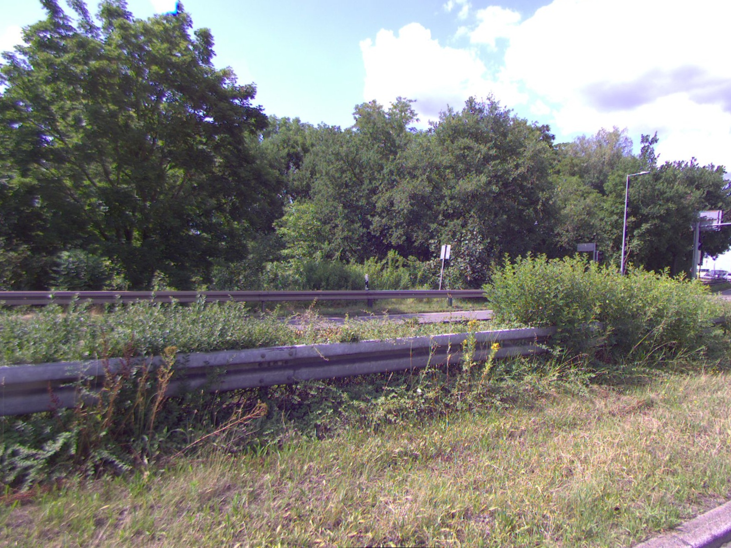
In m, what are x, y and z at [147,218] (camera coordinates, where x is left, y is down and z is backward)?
(7.16, -1.76, -15.34)

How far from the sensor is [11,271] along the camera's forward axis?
14.2 m

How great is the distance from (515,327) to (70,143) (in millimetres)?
13530

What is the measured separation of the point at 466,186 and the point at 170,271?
13165mm

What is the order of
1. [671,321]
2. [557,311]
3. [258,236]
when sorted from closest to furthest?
1. [557,311]
2. [671,321]
3. [258,236]

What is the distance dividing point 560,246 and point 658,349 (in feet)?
90.3

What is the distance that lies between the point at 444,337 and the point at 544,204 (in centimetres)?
2179

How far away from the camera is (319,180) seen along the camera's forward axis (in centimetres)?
3214

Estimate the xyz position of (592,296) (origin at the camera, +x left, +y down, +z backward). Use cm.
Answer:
(-284, 27, -543)

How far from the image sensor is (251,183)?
15.4m

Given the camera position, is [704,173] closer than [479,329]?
No

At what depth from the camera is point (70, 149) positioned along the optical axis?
14555mm

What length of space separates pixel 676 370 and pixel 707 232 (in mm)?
50487

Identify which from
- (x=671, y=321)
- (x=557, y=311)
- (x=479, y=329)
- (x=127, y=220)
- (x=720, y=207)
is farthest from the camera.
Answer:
(x=720, y=207)

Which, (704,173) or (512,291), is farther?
(704,173)

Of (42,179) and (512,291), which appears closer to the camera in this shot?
(512,291)

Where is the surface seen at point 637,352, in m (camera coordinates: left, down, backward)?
(-3.58, 1.00, -5.70)

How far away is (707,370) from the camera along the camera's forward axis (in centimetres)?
563

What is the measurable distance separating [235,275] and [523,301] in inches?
1609

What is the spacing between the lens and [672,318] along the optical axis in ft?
19.5

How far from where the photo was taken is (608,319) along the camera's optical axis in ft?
18.2

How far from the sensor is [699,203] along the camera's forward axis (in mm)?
41180

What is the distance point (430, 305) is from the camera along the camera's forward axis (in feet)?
58.2
